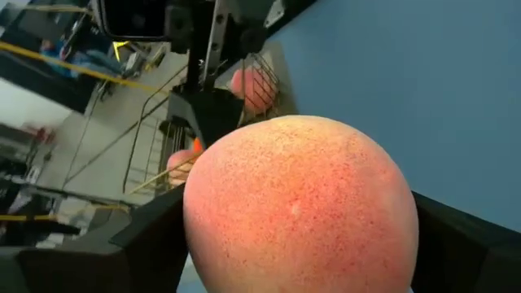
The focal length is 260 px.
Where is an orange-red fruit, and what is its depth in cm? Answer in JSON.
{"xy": [301, 218], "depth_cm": 6.5}
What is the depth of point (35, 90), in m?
4.813
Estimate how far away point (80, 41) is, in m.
4.271
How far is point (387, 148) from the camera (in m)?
0.306
